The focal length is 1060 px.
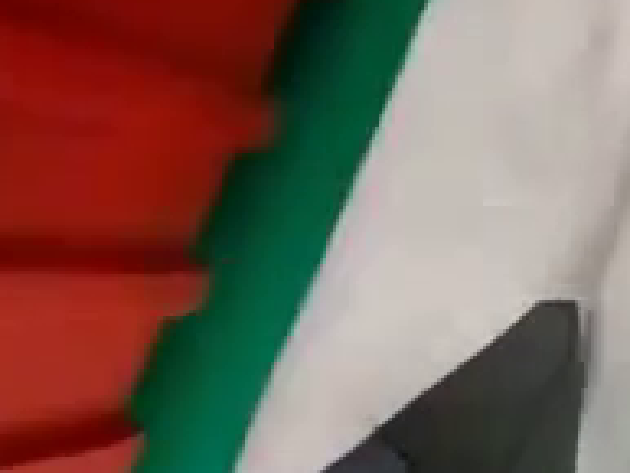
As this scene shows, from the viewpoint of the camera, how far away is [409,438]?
0.077 metres

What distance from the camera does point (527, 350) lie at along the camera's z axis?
0.093 metres

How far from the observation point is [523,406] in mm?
81

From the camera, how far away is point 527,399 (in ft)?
0.269

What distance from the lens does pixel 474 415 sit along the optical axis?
80 millimetres

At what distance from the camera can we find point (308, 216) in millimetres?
219

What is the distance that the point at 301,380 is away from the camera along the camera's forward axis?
20.9 centimetres
